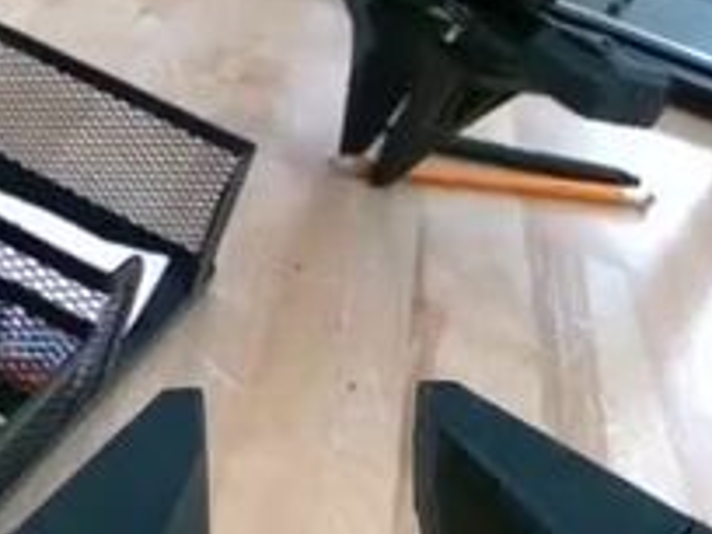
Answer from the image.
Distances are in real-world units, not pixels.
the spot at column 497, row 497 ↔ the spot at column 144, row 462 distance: 2.6cm
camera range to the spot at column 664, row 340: 45.4cm
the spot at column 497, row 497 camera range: 8.5cm
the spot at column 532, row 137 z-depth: 59.6cm
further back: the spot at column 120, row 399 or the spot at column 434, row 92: The spot at column 434, row 92
